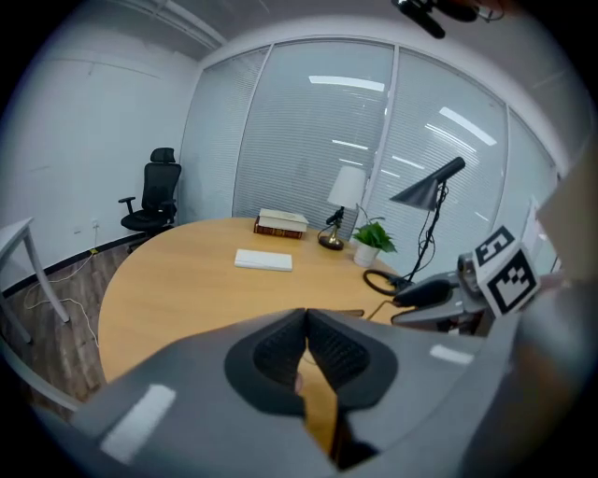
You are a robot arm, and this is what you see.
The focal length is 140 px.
- How far off is the spot at column 264, row 156 from whoever took this picture?
[1] 69.1 cm
[2] 148.0 cm
[3] 101.1 cm
- [3]
- does the spot at column 325, row 205 sit further than 200 cm away from the lens
[1] Yes
[2] No
- [2]
- The spot at column 321, row 307: less than 48 cm from camera?
[1] No
[2] Yes
- [2]
